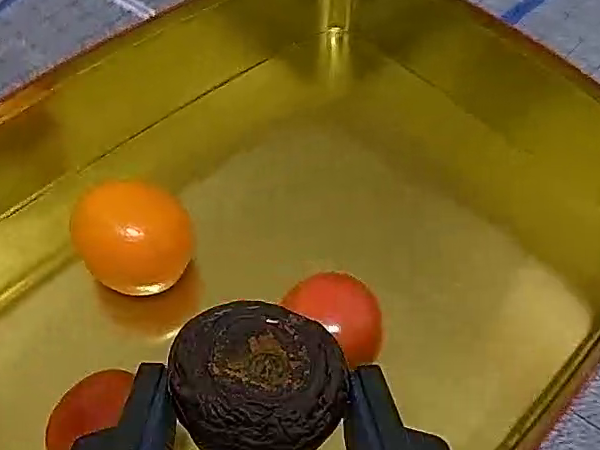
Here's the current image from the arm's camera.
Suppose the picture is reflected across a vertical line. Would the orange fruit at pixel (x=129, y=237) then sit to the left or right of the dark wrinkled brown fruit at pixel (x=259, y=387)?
right
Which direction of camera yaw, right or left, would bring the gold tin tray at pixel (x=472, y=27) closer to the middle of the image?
right
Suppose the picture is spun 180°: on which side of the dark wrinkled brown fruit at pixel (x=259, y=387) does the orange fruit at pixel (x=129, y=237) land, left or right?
right
